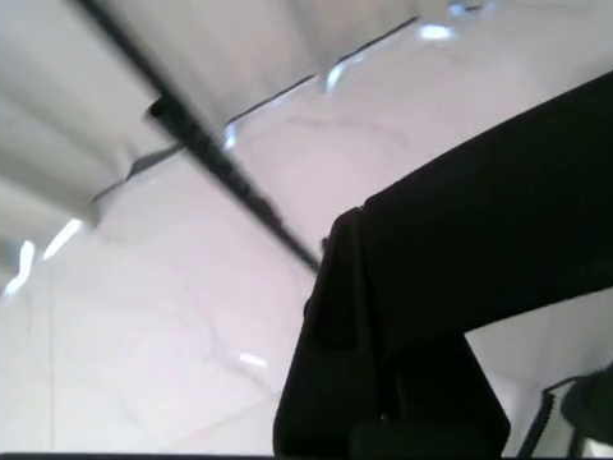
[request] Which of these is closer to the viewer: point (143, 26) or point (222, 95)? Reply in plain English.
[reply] Point (143, 26) is the nearer one.
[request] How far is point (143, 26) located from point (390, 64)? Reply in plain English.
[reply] 0.73m or so.
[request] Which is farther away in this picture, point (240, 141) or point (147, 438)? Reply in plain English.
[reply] That's point (240, 141).
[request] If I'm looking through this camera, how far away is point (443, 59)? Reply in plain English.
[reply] Roughly 1.25m.
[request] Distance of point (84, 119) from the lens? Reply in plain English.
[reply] It's roughly 1.28m from the lens.
